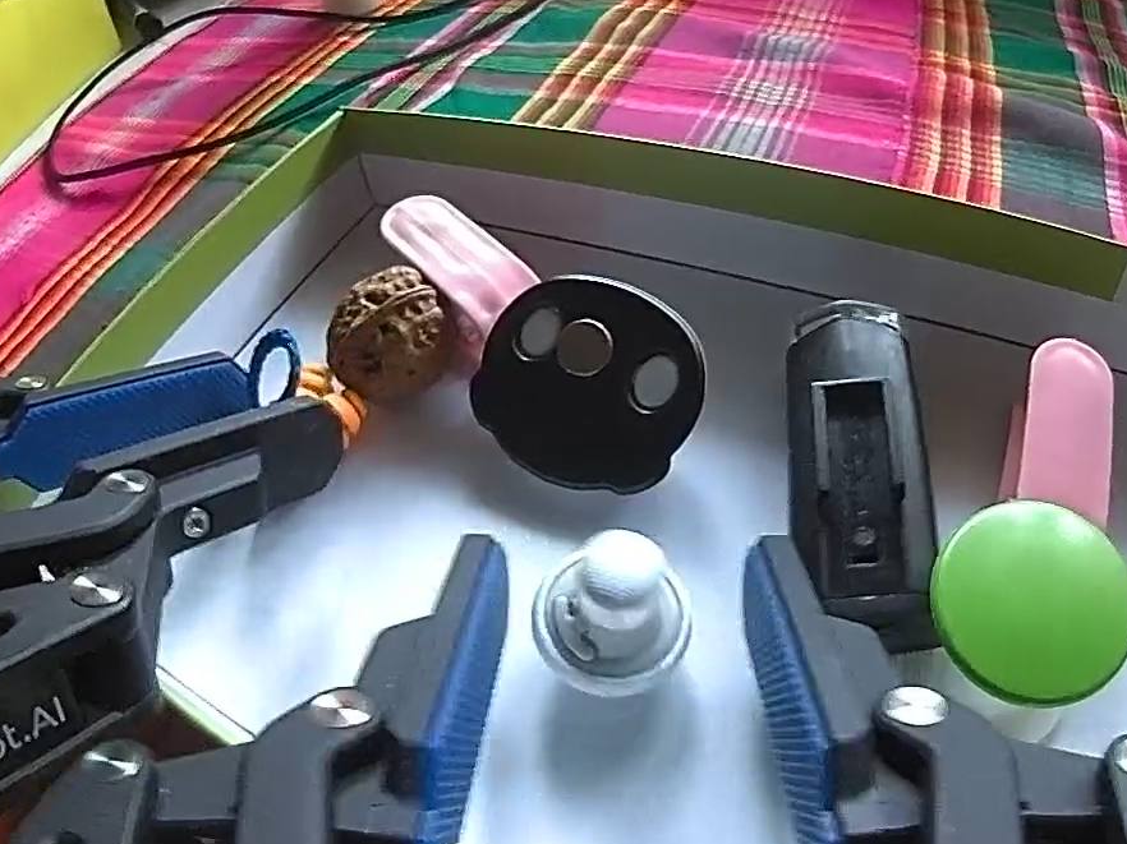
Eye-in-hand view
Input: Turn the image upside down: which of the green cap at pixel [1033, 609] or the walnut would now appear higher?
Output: The green cap
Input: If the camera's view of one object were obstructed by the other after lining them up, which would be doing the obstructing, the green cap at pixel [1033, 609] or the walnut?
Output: The green cap
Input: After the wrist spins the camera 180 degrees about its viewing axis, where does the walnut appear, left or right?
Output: Right
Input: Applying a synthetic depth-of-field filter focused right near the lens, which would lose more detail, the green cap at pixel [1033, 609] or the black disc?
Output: The black disc
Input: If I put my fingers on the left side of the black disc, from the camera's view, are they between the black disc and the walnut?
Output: Yes
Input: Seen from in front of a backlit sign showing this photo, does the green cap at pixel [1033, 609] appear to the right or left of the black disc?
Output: Right
